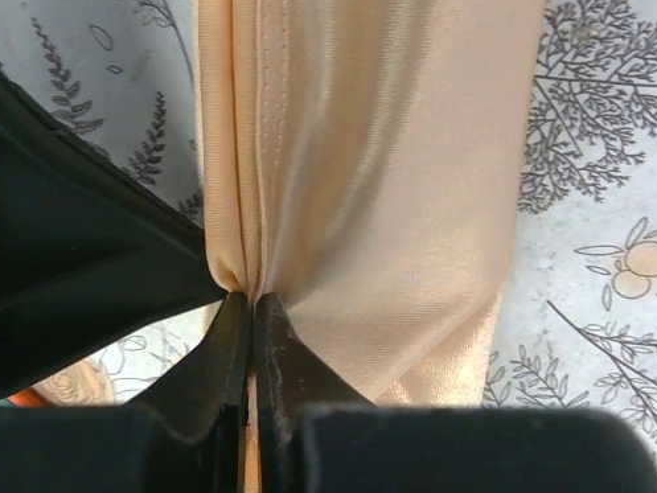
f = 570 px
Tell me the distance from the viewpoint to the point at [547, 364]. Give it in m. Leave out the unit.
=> 0.169
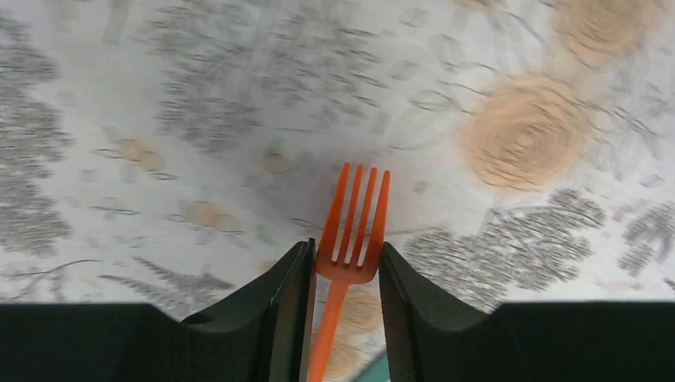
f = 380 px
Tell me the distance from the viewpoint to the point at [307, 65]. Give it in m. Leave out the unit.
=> 0.124
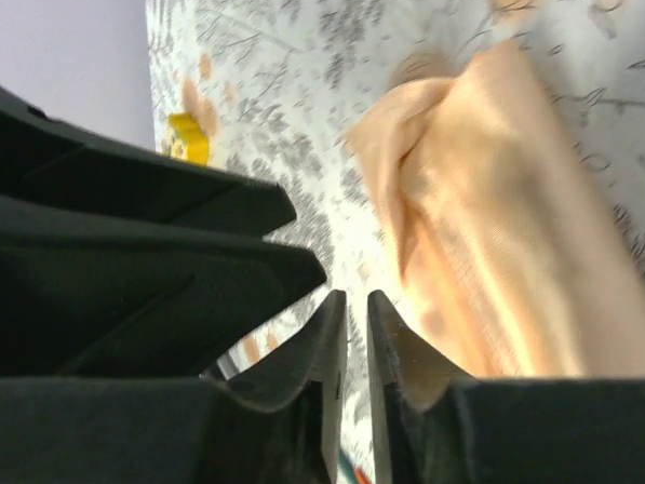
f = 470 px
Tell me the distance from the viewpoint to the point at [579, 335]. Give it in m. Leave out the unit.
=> 0.125
